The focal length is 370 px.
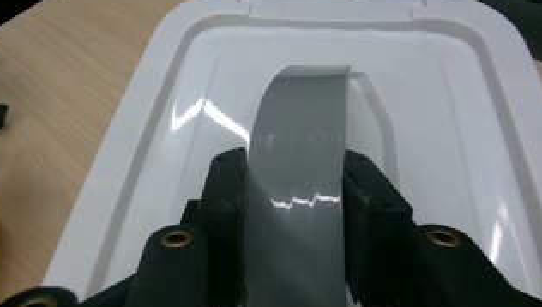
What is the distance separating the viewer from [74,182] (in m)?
0.289

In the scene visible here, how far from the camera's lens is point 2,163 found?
0.302 m

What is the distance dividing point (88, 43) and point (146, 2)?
0.273 ft

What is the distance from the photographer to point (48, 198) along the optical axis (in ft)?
0.927

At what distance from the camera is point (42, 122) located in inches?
12.80

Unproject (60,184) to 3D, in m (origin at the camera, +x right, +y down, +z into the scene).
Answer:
(-0.168, 0.025, 0.288)

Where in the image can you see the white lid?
(441, 129)

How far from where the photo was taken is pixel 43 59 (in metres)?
0.372

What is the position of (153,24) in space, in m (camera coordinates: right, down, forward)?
(-0.126, -0.138, 0.393)

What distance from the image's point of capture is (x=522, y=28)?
4.233 ft

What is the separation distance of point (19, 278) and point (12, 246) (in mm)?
27

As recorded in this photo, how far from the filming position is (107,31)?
15.33 inches

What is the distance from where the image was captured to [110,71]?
357 mm

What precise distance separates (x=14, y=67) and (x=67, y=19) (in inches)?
3.18
